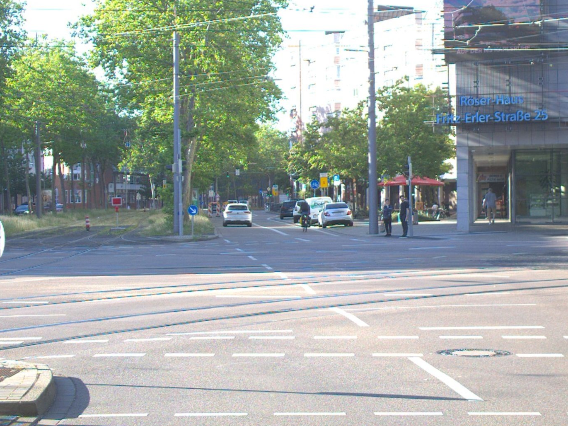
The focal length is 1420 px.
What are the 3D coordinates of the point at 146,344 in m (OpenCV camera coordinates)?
(-1.52, 1.44, 15.70)

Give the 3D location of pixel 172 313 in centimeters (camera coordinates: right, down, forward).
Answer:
(-160, 142, 2027)

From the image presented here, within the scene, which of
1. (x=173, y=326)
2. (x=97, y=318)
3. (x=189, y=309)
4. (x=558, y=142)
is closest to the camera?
(x=173, y=326)

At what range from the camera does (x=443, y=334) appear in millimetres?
16504

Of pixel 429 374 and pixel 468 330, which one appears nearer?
pixel 429 374

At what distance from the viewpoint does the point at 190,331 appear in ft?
56.8

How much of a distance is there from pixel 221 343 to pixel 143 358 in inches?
62.0

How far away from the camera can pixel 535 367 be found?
43.9 feet

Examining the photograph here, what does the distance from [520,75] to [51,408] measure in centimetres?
5518

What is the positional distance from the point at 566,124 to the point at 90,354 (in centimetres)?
5049

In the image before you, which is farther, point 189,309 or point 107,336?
point 189,309

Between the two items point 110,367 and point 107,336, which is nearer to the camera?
point 110,367

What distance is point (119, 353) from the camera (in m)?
14.6

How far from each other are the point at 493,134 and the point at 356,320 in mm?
46936

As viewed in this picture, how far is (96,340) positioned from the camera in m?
16.5

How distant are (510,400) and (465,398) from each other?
37cm

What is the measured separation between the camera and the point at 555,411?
34.0 ft

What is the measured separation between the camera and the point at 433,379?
40.5 ft

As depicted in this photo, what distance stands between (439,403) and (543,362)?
3006 millimetres

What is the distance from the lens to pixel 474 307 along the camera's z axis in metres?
20.0

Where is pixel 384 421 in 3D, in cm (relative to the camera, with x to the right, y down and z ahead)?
(70, 145, 995)

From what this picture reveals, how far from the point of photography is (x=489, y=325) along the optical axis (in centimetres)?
1750

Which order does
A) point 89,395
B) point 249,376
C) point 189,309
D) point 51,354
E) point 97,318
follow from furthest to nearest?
point 189,309 → point 97,318 → point 51,354 → point 249,376 → point 89,395
